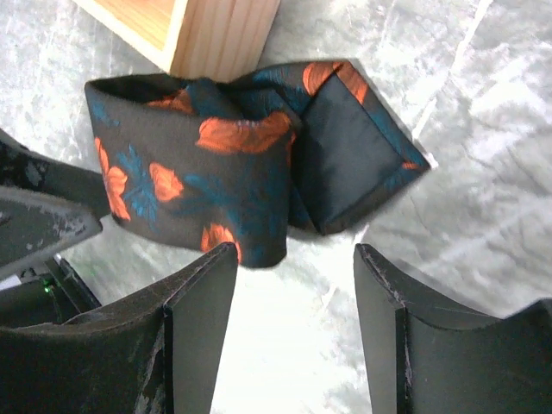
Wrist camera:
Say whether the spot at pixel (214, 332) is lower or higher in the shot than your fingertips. Lower.
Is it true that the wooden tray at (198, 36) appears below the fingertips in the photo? No.
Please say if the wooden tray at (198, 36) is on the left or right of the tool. Left.
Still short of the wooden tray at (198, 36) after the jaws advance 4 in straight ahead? No.
